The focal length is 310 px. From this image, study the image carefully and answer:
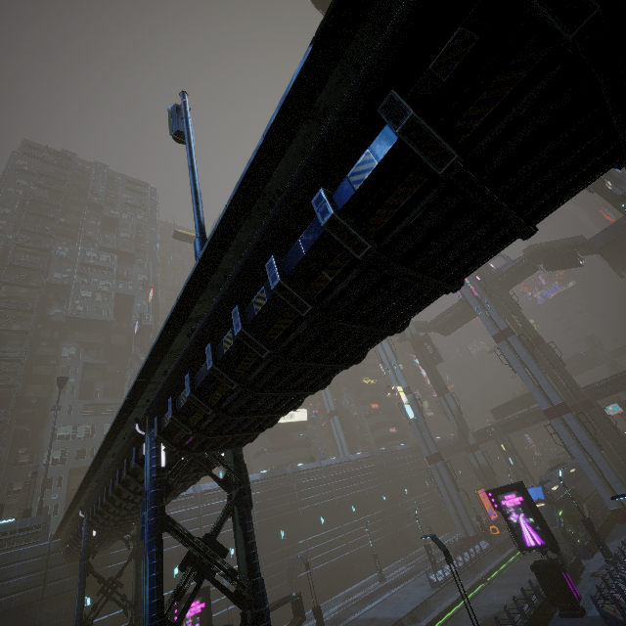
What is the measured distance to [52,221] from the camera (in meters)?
58.5

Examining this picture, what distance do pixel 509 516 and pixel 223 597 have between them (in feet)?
88.7

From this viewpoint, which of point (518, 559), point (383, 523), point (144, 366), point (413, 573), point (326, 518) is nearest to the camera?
point (144, 366)

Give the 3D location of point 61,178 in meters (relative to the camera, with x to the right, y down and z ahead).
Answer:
(-49.49, -26.43, 61.50)

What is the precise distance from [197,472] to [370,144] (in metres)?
11.6

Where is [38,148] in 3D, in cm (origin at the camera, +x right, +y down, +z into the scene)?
(-5807, -3488, 6625)

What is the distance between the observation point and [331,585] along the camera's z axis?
35.6 meters

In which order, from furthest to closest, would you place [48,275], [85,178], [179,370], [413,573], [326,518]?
1. [85,178]
2. [48,275]
3. [326,518]
4. [413,573]
5. [179,370]

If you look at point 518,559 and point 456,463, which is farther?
point 456,463

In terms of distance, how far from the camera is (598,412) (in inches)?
1442

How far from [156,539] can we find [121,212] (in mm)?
74789

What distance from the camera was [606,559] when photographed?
20.5 meters

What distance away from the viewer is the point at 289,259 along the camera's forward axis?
4.84 meters

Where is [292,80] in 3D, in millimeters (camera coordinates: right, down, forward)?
(-248, -2877, 3877)

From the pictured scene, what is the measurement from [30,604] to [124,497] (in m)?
22.0

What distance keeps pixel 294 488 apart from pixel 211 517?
36.0 ft

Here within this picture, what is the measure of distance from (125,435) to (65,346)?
46232 millimetres

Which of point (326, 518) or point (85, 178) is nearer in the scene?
point (326, 518)

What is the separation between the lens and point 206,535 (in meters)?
8.71

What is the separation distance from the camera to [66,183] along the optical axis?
61.2m

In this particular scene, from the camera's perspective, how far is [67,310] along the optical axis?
47312mm

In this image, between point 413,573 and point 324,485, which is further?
point 324,485

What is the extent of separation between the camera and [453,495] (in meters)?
37.8
